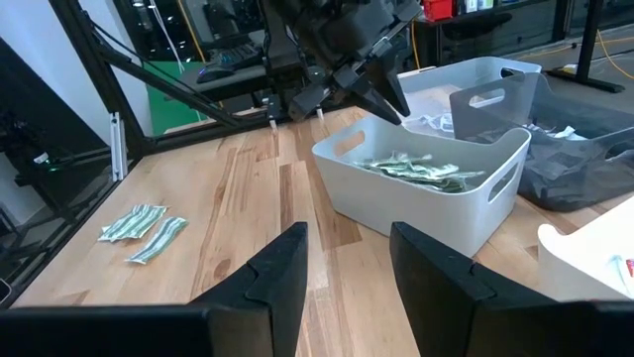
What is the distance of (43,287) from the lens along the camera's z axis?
38.6 cm

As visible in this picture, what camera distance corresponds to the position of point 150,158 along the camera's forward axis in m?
0.731

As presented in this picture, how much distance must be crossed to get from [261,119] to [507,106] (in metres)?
0.503

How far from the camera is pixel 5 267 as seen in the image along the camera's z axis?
447mm

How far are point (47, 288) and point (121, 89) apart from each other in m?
0.440

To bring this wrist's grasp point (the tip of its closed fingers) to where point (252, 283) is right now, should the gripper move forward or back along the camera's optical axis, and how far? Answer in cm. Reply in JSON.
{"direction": "back", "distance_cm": 4.4}

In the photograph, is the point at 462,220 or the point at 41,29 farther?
the point at 41,29

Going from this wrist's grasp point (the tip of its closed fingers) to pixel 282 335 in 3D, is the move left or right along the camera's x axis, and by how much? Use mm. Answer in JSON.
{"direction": "left", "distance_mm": 19}

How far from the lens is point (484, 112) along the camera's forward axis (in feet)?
1.296

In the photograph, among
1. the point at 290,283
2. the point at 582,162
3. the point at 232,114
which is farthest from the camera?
the point at 232,114

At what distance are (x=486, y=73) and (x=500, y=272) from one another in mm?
422

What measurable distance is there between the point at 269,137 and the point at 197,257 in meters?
0.359

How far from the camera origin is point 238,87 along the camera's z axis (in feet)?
3.488

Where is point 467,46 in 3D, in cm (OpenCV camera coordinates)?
(154.4, -142.1, 341.0)

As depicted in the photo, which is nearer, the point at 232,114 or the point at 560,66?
the point at 232,114

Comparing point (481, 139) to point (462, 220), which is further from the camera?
point (481, 139)

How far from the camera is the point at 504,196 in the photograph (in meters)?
0.302

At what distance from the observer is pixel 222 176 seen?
0.564 metres

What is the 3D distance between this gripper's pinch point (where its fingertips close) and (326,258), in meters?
0.232

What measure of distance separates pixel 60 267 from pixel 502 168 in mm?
533

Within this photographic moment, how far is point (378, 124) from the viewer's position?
437mm

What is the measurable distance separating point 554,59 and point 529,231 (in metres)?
4.298

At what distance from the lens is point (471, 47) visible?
3.447 m

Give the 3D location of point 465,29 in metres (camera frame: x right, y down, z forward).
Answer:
(1.463, -1.537, 3.272)

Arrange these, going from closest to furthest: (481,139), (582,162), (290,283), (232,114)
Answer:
(290,283) → (582,162) → (481,139) → (232,114)

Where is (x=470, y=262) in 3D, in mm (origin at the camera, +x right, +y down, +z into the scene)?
(34, 19, 75)

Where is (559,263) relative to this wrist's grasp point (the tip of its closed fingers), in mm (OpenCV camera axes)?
(122, 28, 69)
